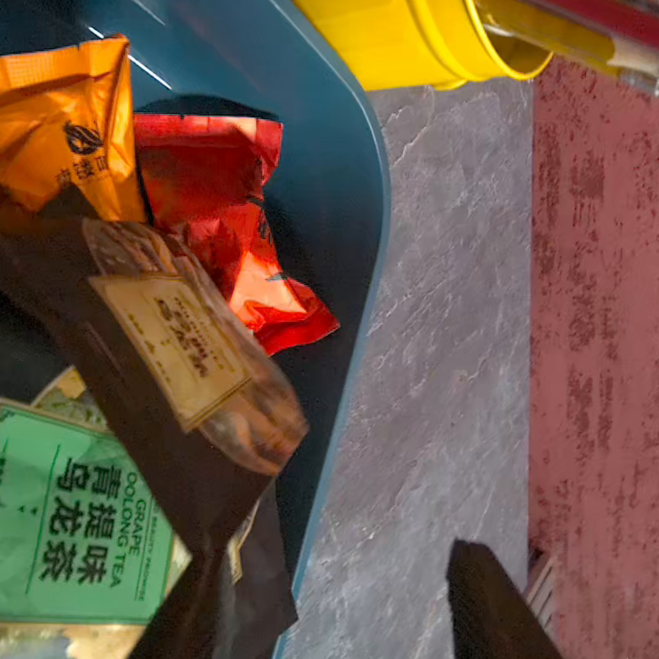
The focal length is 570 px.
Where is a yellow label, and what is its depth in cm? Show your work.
Position in the image: (170, 326)
Opposite edges: (139, 276), (219, 404)
Size in the image = √((219 - 139)² + (404 - 276)²) = 151 px
Real size ≈ 3.6 cm
Depth = focal length · real size / size in the image = 570 · 3.6 / 151 = 13.6 cm
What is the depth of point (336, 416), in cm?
20.3
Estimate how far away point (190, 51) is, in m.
0.195
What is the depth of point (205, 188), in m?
0.193
